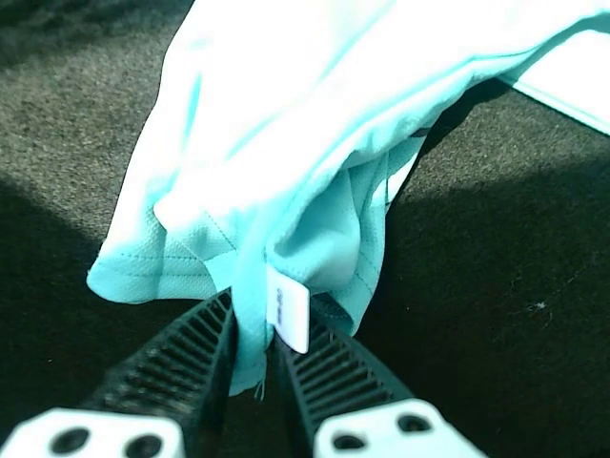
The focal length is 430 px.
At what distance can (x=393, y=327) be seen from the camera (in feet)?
0.622

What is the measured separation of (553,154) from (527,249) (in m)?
0.039

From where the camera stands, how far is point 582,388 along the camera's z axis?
0.200 meters

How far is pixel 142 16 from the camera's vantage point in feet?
0.476

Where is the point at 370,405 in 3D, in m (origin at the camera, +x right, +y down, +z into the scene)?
(0.014, 0.035, 0.083)

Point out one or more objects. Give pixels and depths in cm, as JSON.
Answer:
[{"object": "small white label", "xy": [289, 320], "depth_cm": 10.5}]

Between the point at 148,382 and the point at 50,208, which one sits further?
the point at 50,208

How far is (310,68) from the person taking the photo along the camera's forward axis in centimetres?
12.8

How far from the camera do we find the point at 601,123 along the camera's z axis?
158mm

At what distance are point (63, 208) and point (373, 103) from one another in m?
0.124

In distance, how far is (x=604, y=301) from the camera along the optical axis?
0.600ft

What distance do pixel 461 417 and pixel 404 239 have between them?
0.096 meters

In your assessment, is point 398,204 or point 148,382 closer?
point 148,382

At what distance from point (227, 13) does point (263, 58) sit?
0.018 meters

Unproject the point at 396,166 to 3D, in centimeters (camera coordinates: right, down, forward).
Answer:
(3.7, -2.0, 15.8)

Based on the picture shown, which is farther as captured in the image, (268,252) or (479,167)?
(479,167)

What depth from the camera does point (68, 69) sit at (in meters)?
0.151

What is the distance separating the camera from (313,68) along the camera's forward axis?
0.420 ft
